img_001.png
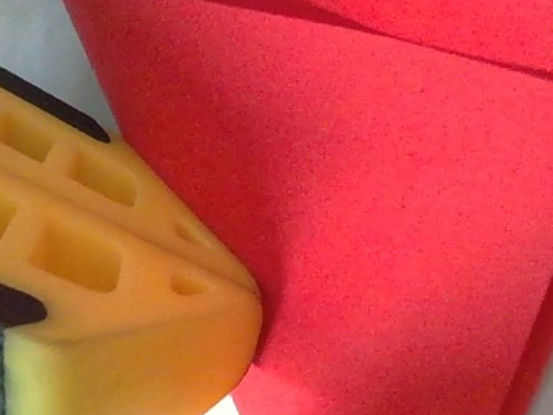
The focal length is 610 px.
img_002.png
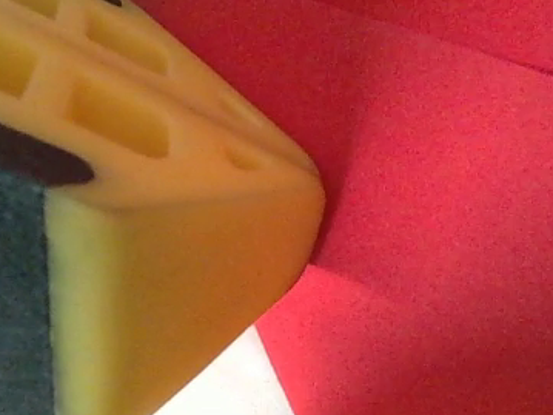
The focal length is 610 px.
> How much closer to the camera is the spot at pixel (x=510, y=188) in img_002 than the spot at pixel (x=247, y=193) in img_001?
0.022m
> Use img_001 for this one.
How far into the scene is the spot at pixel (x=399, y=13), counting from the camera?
0.069m
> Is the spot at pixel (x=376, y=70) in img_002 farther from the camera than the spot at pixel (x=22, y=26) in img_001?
No
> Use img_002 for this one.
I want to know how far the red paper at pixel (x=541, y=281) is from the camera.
0.062m
